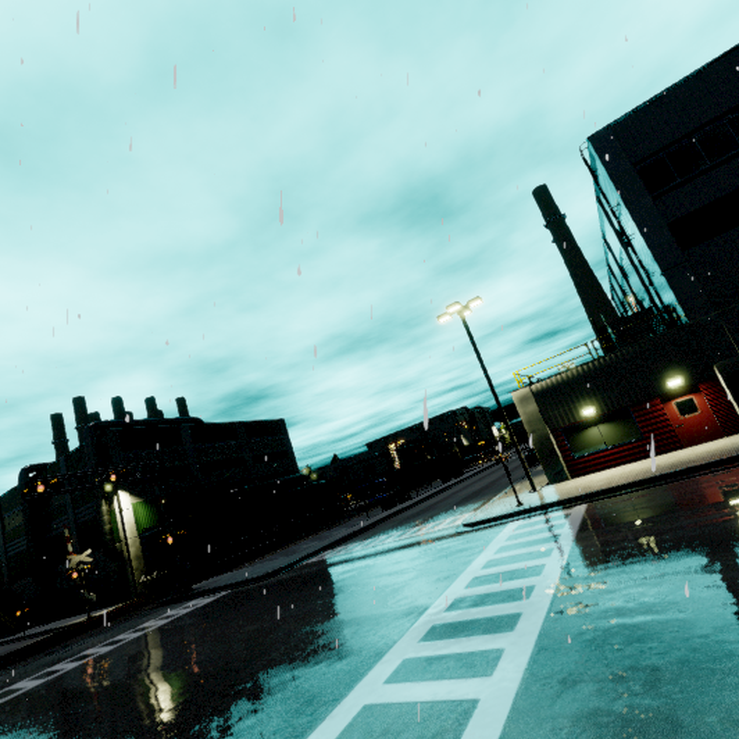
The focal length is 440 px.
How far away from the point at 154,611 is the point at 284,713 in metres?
23.9

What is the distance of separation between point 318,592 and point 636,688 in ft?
41.9

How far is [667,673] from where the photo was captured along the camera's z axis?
517 cm

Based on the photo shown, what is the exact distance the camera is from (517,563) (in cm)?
1151

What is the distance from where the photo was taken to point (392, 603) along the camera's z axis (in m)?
11.5

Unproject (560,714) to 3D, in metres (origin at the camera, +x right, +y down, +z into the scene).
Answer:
(2.12, 3.87, 5.00)

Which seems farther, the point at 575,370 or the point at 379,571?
the point at 575,370

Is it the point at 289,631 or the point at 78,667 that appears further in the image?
the point at 78,667

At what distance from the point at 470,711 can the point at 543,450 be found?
18303 millimetres

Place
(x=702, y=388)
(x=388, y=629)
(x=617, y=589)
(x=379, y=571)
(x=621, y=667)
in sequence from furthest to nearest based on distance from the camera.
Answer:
1. (x=702, y=388)
2. (x=379, y=571)
3. (x=388, y=629)
4. (x=617, y=589)
5. (x=621, y=667)

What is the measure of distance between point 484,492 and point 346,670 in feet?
84.5

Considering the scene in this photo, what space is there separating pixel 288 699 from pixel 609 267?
149ft

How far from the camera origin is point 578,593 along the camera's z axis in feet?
27.1

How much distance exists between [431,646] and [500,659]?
165 cm

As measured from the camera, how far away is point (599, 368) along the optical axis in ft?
70.9

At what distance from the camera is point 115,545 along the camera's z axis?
37965 millimetres

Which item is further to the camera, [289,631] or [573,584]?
[289,631]

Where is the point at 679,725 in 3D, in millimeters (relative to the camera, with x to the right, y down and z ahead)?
(2939, 3399, 4306)

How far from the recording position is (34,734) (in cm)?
1013

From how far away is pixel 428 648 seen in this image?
7.94 metres

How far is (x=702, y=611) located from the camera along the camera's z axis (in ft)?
20.6

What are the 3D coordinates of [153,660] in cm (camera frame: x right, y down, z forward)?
(-695, 936, 1368)

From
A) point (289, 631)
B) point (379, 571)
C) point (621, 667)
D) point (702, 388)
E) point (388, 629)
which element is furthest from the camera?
point (702, 388)
